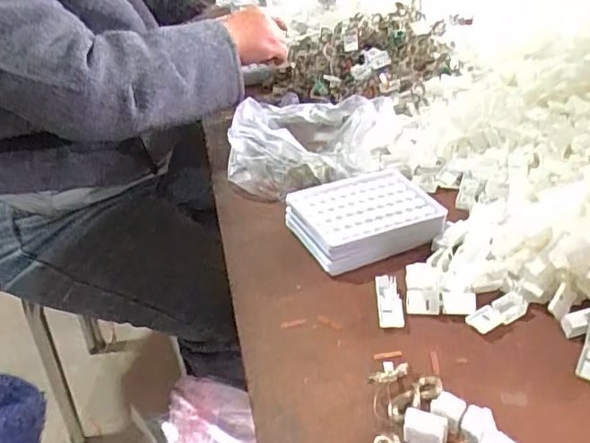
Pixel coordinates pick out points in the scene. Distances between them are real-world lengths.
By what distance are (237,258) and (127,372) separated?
99.7 centimetres

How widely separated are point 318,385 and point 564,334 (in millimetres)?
205

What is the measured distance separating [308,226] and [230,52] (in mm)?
318

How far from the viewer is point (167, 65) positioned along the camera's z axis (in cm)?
65.5

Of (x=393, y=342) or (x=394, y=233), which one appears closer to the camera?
(x=393, y=342)

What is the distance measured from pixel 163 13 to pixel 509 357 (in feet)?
3.74

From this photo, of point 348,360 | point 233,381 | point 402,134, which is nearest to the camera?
point 348,360

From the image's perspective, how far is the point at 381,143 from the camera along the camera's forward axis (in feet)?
2.18

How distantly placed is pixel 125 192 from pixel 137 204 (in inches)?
1.10

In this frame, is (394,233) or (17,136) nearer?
(394,233)

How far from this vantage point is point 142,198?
897mm

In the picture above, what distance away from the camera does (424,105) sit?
725mm

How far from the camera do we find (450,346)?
432mm

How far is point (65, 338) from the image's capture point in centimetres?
145.8

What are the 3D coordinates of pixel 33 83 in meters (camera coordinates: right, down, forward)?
(-0.291, -0.153, 0.612)

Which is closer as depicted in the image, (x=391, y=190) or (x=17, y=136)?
(x=391, y=190)

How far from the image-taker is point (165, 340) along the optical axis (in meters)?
1.37

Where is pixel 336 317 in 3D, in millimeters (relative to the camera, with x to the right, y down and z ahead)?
(35, 81, 463)

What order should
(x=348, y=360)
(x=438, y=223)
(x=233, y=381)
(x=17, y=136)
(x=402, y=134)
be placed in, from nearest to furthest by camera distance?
(x=348, y=360), (x=438, y=223), (x=402, y=134), (x=17, y=136), (x=233, y=381)

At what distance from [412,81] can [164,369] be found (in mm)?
948

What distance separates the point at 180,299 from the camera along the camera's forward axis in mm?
825

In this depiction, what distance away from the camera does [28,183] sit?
804 millimetres

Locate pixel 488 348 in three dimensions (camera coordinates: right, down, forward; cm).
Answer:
(15.2, 10.0, 43.2)
